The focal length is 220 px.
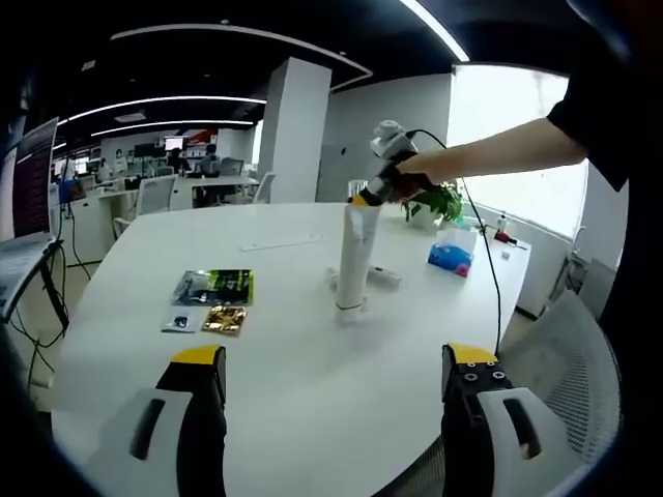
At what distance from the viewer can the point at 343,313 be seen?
13.09 inches

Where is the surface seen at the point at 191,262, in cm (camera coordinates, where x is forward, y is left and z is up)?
(44.5, 34.9, -3.4)

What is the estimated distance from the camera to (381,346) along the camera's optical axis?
0.983ft

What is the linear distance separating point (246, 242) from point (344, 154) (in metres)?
3.445

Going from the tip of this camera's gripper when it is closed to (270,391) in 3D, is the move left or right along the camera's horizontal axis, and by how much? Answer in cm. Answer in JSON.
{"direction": "left", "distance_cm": 7.2}

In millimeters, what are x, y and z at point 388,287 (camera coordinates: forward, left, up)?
(472, -118, -86)

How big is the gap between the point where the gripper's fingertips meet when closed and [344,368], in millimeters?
168

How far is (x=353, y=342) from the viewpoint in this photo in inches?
11.95

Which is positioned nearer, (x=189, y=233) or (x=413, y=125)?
(x=189, y=233)

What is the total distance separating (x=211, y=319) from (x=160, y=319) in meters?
0.097

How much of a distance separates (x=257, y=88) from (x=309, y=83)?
2116 mm

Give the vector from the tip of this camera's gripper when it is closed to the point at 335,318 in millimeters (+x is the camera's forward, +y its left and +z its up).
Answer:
(226, -1, -65)

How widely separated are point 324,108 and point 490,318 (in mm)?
3298

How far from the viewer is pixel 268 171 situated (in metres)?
2.816

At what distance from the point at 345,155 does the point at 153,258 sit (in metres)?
3.633

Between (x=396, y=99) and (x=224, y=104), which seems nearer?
(x=396, y=99)

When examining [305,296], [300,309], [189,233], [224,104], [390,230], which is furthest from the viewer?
[224,104]

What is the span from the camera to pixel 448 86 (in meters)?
1.963

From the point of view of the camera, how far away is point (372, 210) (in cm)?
29.3

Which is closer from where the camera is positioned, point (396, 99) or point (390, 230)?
point (390, 230)

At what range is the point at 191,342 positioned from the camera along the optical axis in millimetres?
240

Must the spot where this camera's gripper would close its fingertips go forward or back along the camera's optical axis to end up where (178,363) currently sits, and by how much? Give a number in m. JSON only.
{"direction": "back", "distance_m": 0.052}

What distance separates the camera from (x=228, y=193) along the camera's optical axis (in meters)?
3.245

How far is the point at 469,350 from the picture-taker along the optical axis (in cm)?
8.9

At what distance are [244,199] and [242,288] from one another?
10.586 feet

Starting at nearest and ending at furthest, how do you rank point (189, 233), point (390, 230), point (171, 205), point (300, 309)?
1. point (300, 309)
2. point (189, 233)
3. point (390, 230)
4. point (171, 205)

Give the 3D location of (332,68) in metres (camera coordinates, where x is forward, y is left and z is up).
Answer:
(2.750, 0.066, 2.998)
